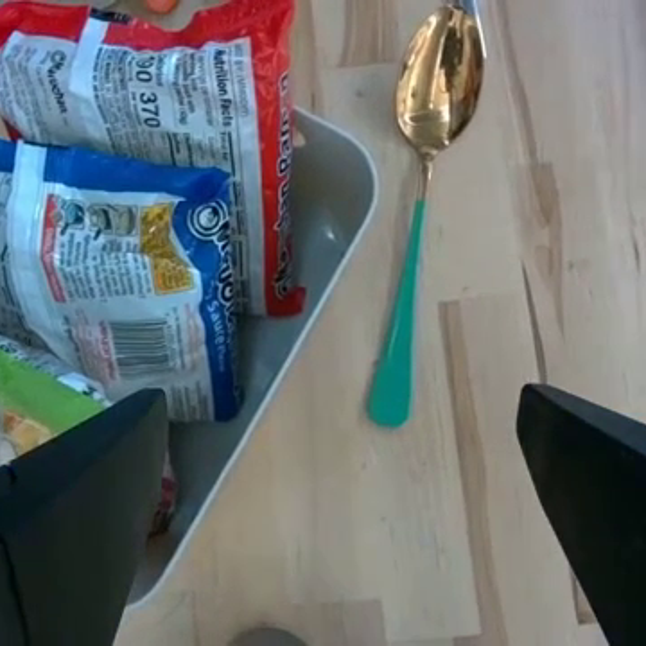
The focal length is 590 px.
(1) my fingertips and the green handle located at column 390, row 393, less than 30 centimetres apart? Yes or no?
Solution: yes
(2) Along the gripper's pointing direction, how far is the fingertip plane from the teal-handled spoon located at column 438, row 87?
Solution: 7.9 inches
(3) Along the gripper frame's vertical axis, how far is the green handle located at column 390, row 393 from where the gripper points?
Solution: down by 3.0 inches
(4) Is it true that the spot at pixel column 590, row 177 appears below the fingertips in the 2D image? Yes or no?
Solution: no
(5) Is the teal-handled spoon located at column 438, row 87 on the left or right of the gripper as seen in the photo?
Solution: right
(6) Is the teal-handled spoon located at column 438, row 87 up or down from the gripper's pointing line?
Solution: up
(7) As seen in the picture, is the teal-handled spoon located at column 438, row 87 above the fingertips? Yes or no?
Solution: yes
